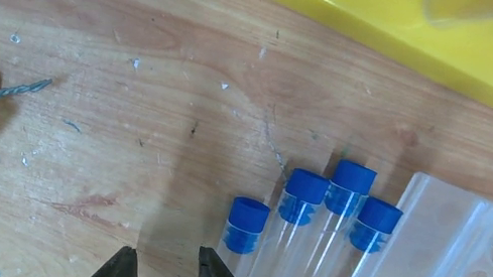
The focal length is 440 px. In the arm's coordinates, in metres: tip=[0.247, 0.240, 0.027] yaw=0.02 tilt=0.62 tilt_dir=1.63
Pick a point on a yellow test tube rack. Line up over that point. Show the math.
Yellow test tube rack: pixel (460, 36)
Where the gripper would land: (169, 248)
Gap right in the image ≈ 0.085 m
Gap up in the image ≈ 0.071 m
Image right, in the arm's axes = (cos(yaw), sin(yaw)) = (cos(0.02), sin(0.02)) = (1.000, 0.020)
Image up, in the arm's axes = (-sin(yaw), cos(yaw)) = (-0.020, 1.000)
Move = gap right × image right + gap up × image up = 0.085 × (1.000, 0.020) + 0.071 × (-0.020, 1.000) = (0.084, 0.073) m
Goal = tip + move = (0.247, 0.240) + (0.084, 0.073) = (0.331, 0.313) m
Distance to move = √(0.084² + 0.073²) = 0.111 m
Lined up already (within 0.02 m)? 0.111 ≥ 0.02, so no
